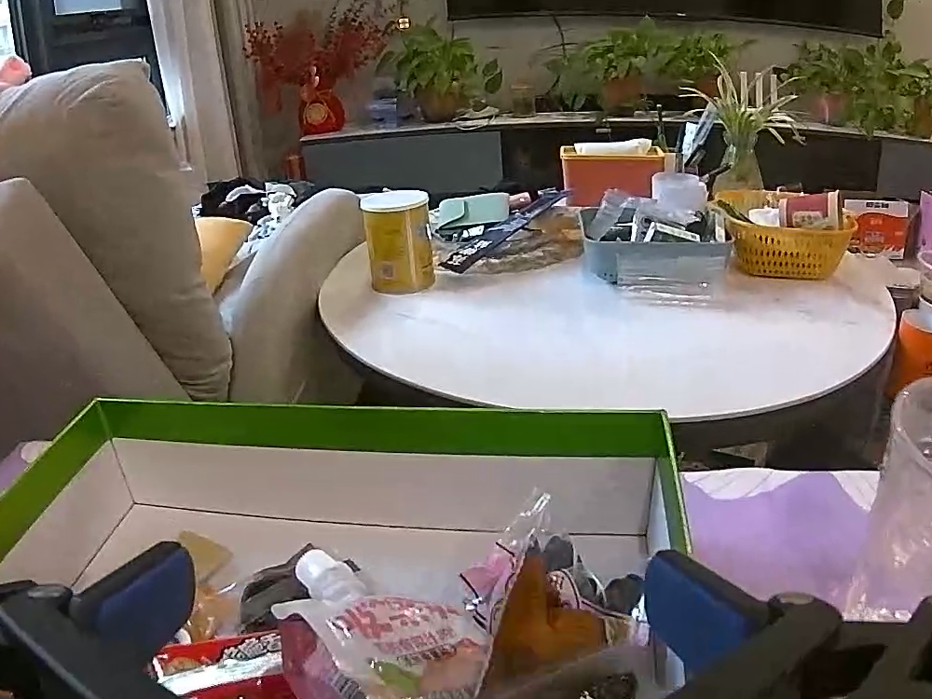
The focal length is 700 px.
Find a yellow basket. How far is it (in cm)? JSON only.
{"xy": [790, 247], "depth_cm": 76.4}
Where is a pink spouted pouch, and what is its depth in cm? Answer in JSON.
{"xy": [394, 648], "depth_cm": 19.7}
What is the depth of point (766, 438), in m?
0.576
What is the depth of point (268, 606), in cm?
25.9
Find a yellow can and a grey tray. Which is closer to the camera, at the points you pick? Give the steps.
Yellow can: at (399, 242), depth ≈ 84.3 cm
Grey tray: at (655, 252), depth ≈ 76.1 cm
Compare the depths: 76.1 < 84.3
Answer: grey tray
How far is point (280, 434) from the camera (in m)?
0.313
